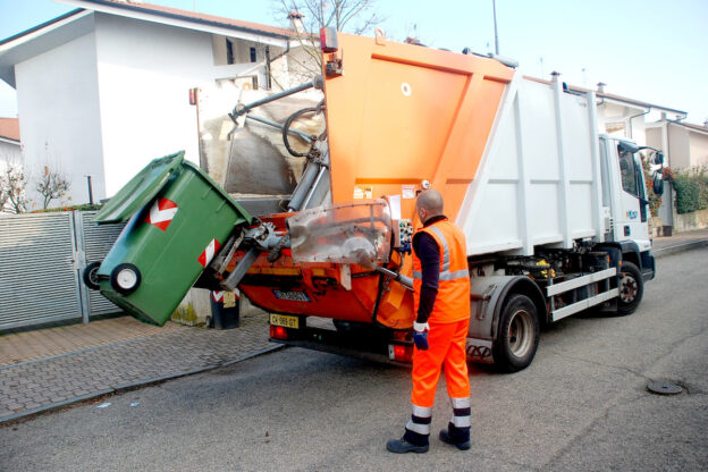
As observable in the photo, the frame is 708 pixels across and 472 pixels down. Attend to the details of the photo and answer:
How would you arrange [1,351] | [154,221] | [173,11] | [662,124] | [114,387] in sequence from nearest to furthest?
[154,221], [114,387], [1,351], [173,11], [662,124]

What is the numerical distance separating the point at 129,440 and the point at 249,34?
43.2 feet

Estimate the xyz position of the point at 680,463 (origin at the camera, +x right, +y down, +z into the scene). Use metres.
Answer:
(1.76, 1.23, 2.84)

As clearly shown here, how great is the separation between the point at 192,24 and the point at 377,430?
13.5 metres

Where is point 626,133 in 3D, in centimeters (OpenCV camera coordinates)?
(1247, -469, 2400)

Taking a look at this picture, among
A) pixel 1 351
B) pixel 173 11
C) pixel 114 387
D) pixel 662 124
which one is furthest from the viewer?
pixel 662 124

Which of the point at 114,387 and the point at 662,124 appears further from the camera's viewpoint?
the point at 662,124

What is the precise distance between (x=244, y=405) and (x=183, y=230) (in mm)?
1661

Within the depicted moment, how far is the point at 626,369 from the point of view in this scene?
4527mm

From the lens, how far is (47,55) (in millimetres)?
14805

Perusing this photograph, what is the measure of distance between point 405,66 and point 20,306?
659 cm

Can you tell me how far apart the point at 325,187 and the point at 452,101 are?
4.11 feet

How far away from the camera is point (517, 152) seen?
484 cm

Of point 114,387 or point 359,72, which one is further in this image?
point 114,387

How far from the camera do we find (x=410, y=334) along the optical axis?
386cm

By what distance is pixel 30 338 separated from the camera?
23.4ft

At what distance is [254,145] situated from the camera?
16.7 ft

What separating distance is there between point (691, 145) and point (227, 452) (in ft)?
99.6

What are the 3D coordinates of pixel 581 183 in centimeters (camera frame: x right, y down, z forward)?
(258, -60, 596)

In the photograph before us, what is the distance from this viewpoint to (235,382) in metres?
4.86

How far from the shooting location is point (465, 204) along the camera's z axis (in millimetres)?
4285

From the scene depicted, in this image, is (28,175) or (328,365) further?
(28,175)

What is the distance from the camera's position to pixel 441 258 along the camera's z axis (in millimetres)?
3111
